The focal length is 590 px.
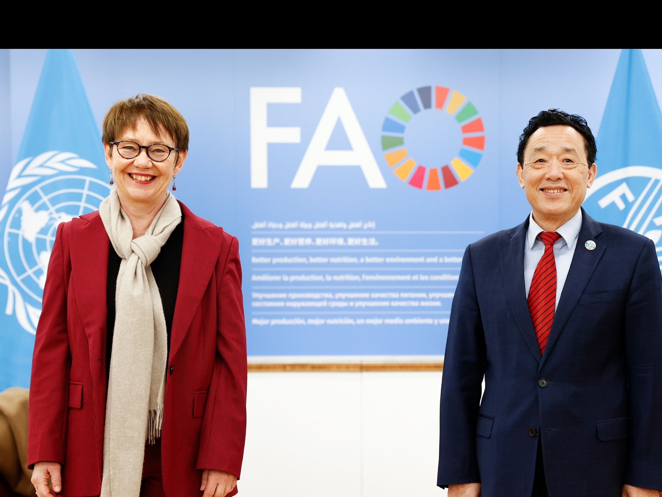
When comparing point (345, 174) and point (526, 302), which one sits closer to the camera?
point (526, 302)

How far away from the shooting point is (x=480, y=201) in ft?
11.1

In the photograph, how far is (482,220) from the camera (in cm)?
339

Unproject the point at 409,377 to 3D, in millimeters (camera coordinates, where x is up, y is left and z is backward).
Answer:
(-730, -446, -3364)

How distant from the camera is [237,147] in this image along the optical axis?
134 inches

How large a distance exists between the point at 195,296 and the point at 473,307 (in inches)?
31.3

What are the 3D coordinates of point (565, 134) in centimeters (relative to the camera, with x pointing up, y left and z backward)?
(32, -67, -168)

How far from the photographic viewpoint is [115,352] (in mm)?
1659

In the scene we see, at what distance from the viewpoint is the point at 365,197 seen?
3.40 meters

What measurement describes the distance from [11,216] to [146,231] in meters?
1.95

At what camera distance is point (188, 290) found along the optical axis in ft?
5.54

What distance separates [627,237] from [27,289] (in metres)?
2.98

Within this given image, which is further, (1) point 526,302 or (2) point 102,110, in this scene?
(2) point 102,110

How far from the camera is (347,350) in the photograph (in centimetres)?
338

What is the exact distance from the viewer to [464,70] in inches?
133

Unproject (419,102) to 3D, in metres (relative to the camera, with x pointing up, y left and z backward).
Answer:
(0.83, -0.51, -3.39)

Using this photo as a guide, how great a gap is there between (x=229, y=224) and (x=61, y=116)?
106 cm

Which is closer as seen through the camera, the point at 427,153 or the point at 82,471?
the point at 82,471

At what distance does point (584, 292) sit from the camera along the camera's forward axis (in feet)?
5.15

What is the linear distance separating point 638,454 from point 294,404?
2.10m

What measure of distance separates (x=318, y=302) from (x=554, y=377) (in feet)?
6.34
